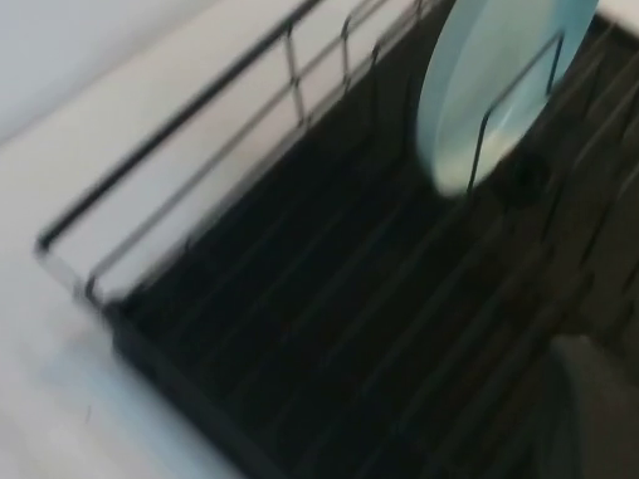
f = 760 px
Tell me how far into the scene the surface at (603, 194) sits, measured from the camera. Report lengths in cm. Format: JSON
=> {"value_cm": 51.0}
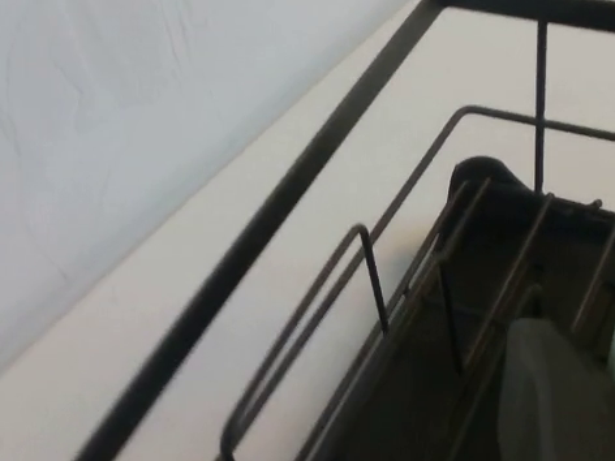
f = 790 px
Tell me how far into the scene the surface at (270, 347) sits, measured from the camera. Report lengths in cm. Format: JSON
=> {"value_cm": 43.0}
